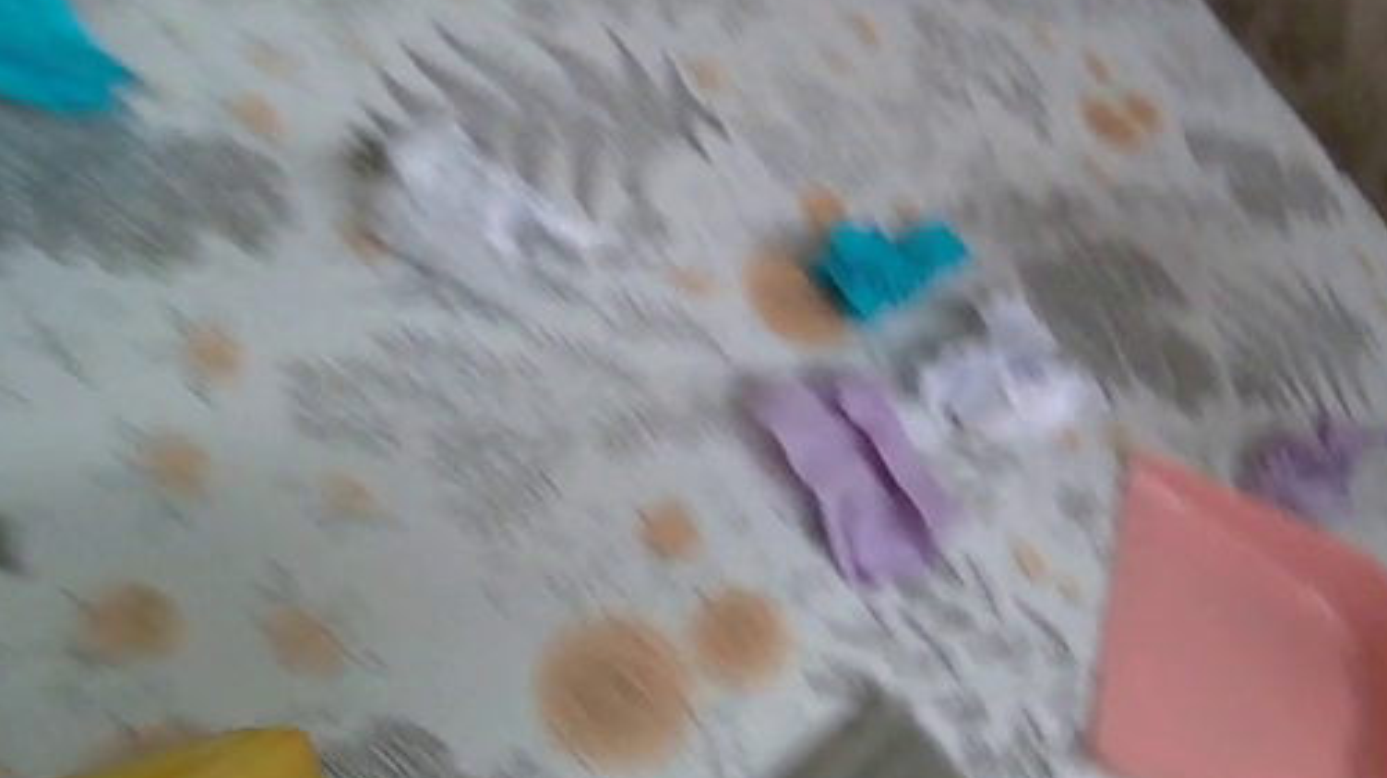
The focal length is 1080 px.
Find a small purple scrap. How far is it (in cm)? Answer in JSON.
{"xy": [881, 502], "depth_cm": 35.2}
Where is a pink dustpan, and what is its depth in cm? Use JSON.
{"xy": [1269, 682], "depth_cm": 40.4}
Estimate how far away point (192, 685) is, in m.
0.25
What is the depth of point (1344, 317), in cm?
60.4
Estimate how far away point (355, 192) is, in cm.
34.7
